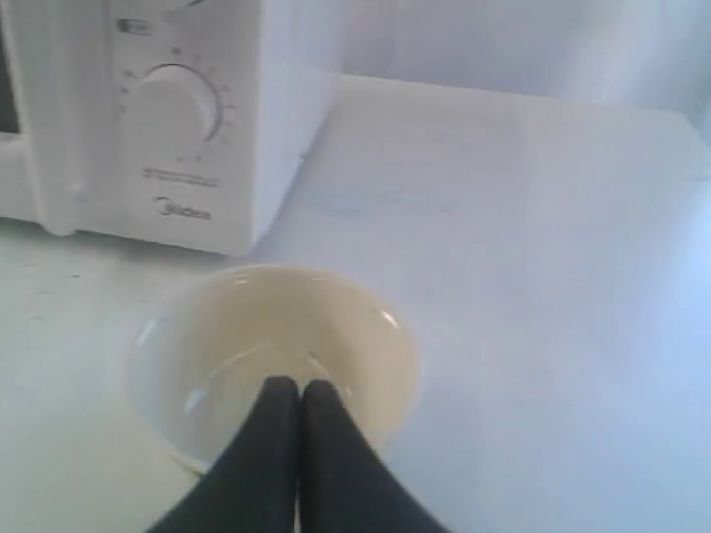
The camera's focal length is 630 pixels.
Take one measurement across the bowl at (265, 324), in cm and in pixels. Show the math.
True size ≈ 13.1 cm
Opposite edges: (128, 383), (413, 342)
Apparent size = √((413 − 128)² + (383 − 342)²) = 288 px
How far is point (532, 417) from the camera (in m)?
0.317
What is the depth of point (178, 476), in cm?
28.6
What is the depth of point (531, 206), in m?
0.488
